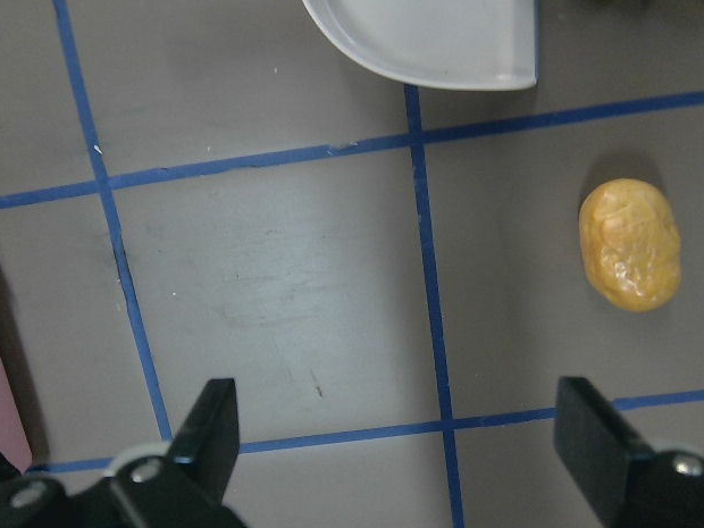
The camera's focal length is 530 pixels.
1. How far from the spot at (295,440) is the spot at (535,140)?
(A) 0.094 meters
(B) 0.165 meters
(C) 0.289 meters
C
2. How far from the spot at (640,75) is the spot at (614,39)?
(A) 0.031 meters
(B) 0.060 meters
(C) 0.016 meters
A
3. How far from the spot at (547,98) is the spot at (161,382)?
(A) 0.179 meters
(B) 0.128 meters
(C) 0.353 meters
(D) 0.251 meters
C
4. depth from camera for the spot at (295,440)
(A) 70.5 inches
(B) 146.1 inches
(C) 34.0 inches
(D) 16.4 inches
D
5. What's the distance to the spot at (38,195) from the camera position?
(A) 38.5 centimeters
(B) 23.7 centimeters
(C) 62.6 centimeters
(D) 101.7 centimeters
A
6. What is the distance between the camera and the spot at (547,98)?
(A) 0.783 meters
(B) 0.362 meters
B
